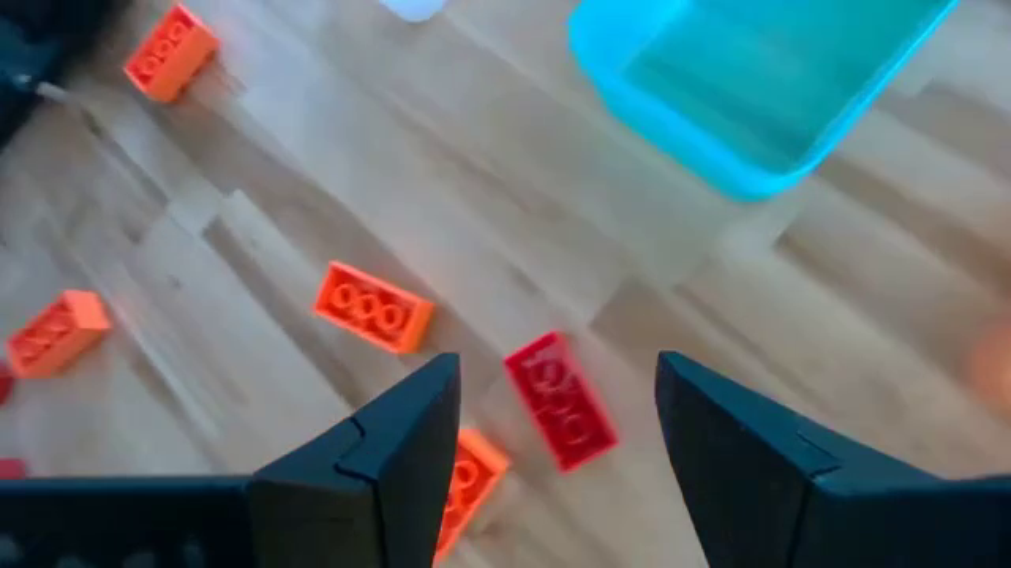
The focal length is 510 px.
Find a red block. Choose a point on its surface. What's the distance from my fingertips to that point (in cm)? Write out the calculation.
Where the fingertips would meet: at (566, 372), depth ≈ 10.9 cm
Red block: at (564, 414), depth ≈ 25.7 cm
Forward = object depth - fingertip depth = 25.7 - 10.9 = 14.8 cm
Right of the fingertips ≈ 1.4 cm
Down from the fingertips ≈ 4.6 cm
Distance = √(forward² + right² + down²) = √(14.8² + 1.4² + 4.6²) = 15.6 cm
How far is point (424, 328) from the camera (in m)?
0.299
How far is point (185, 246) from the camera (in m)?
0.364
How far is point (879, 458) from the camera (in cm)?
6.3
